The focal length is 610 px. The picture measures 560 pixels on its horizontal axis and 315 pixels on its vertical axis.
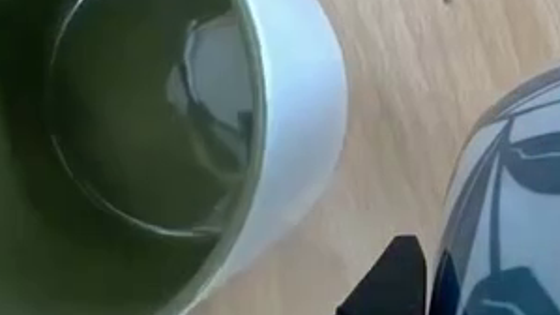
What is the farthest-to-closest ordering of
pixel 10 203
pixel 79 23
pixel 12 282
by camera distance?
pixel 79 23, pixel 10 203, pixel 12 282

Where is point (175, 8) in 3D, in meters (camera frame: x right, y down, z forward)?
(-0.030, -0.044, 0.186)

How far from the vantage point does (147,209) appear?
19.5 cm

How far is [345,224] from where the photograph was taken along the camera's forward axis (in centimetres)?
19.3

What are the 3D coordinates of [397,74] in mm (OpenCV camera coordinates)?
(37, -26, 184)

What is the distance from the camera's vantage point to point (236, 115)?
187mm

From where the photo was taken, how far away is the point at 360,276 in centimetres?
19.4

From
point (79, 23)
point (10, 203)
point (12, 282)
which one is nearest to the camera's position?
point (12, 282)

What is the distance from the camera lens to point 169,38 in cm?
18.8

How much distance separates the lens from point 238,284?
20.3 cm

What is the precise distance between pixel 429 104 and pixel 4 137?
0.395ft

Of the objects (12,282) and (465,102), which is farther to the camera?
(465,102)

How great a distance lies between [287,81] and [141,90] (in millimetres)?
88

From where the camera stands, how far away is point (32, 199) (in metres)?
0.18

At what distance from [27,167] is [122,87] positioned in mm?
35

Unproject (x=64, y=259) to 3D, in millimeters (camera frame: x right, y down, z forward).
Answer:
(-52, 25, 160)

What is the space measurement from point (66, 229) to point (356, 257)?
3.33 inches

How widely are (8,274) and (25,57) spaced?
0.226ft

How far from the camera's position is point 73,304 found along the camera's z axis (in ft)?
0.44

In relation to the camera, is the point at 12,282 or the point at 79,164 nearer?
the point at 12,282

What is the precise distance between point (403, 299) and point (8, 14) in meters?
0.14

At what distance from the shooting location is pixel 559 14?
0.563 feet
